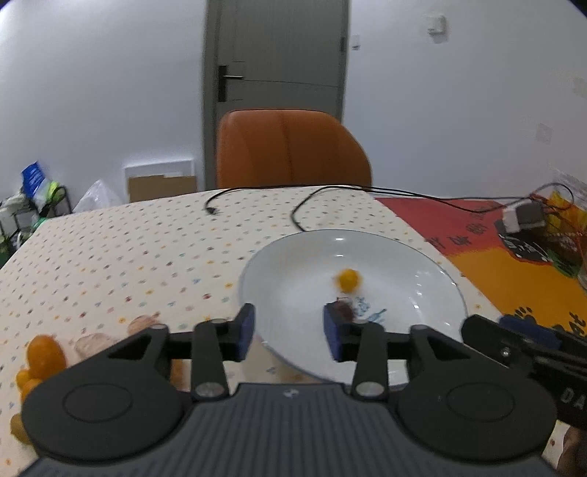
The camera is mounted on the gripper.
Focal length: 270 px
The depth at the spot at (346,201) is fifty-one centimetres.
In this image, the depth of the spot at (163,181) is roughly one hundred fifty-three centimetres.
From the viewpoint of this photo, the spot at (251,288) is twenty-four centimetres away.
